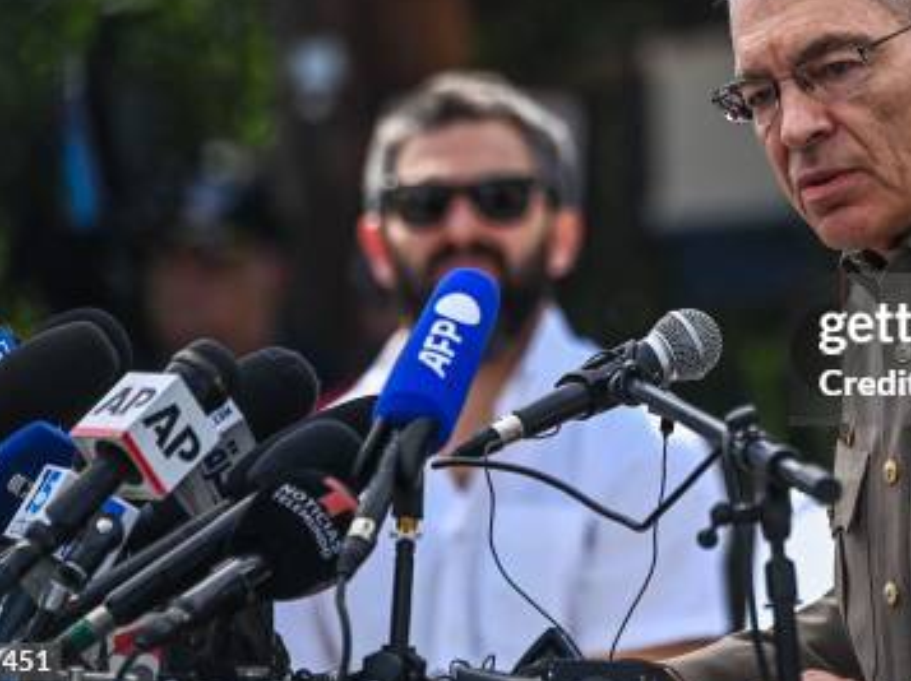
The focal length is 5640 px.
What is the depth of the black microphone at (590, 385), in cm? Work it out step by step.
Opposite edges: (451, 459), (719, 325)
True size across the view: about 35.9 cm
Size in pixels = sqrt((719 - 451)^2 + (459 - 325)^2) = 300 px
Distance from the camera = focal length * true size / size in pixels = 5640 * 35.9 / 300 = 674.9 cm
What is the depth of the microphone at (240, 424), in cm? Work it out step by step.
Opposite edges: (198, 340), (198, 515)
True size across the view: about 23.2 cm
Size in pixels = 515 - 340 = 175 px
Distance from the camera = focal length * true size / size in pixels = 5640 * 23.2 / 175 = 747.7 cm
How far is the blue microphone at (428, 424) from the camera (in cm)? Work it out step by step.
Opposite edges: (475, 267), (345, 579)
True size across the view: about 39.6 cm
Size in pixels = sqrt((475 - 345)^2 + (579 - 267)^2) = 338 px
Distance from the camera = focal length * true size / size in pixels = 5640 * 39.6 / 338 = 660.8 cm
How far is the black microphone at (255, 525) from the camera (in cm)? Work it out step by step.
Opposite edges: (74, 654), (336, 420)
True size across the view: about 41.1 cm
Size in pixels = sqrt((336 - 74)^2 + (654 - 420)^2) = 351 px
Distance from the camera = focal length * true size / size in pixels = 5640 * 41.1 / 351 = 660.4 cm
